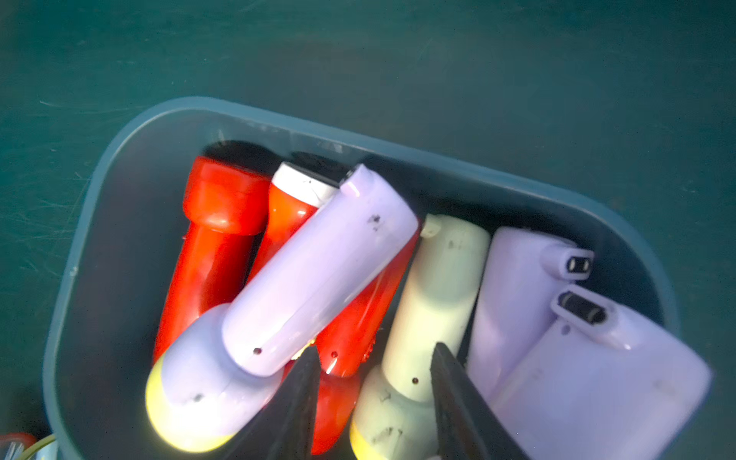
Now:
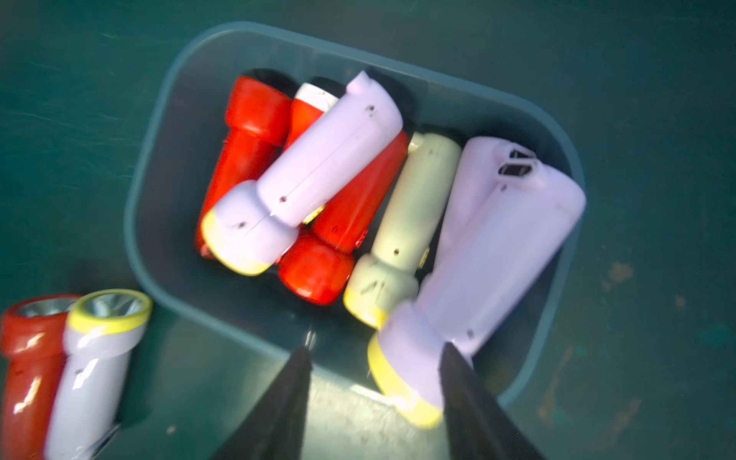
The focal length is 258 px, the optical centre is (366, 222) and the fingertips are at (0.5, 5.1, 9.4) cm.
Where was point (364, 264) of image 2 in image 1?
[374, 393]
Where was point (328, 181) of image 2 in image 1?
[320, 318]
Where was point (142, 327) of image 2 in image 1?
out of view
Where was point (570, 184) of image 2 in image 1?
[676, 347]
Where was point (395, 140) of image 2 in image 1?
[407, 244]
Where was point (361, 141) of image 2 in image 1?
[362, 261]
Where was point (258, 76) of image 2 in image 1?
[223, 148]
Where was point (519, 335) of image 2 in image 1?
out of view
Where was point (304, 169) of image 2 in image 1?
[286, 308]
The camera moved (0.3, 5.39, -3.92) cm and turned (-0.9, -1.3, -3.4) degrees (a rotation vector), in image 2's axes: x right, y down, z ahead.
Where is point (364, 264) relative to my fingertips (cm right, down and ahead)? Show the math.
Same point in image 1: (374, 393)
Lens distortion: small
Corrected for the turn = (374, 393) rotated by (0.9, 1.3, 3.4) degrees = (370, 388)
Disparity in y = 388 - 264 = 124 px
Pixels from centre = 388 - 222 = 166 px
Depth = (focal length * move down - pixels from centre * move ahead) / disparity = (258 * 5.39 - 166 * (-3.92)) / 124 = (1390.62 - (-650.72)) / 124 = 2041.34 / 124 = 16.5 cm
Right of the camera ≈ -0.1 cm
Down from the camera ≈ 2.5 cm
Offset = (right, down, depth) - fingertips = (-0.1, 2.5, 16.5) - (0.5, 5.1, 9.4) = (-0.6, -2.6, 7.1) cm
Would closing now pinch that exact spot? no
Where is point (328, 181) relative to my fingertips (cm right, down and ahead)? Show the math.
Same point in image 1: (320, 318)
Lens distortion: small
Corrected for the turn = (320, 318) rotated by (0.9, 1.3, 3.4) degrees = (321, 310)
Disparity in y = 310 - 181 = 129 px
Pixels from centre = 310 - 222 = 88 px
Depth = (focal length * move down - pixels from centre * move ahead) / disparity = (258 * 5.39 - 88 * (-3.92)) / 129 = (1390.62 - (-344.96)) / 129 = 1735.58 / 129 = 13.5 cm
Right of the camera = (x - centre x) * depth / focal length = (328 - 366) * 13.5 / 258 = -2.0 cm
Down from the camera = (y - centre y) * depth / focal length = (181 - 222) * 13.5 / 258 = -2.1 cm
Offset = (right, down, depth) - fingertips = (-2.0, -2.1, 13.5) - (0.5, 5.1, 9.4) = (-2.5, -7.2, 4.1) cm
Would closing now pinch that exact spot? no
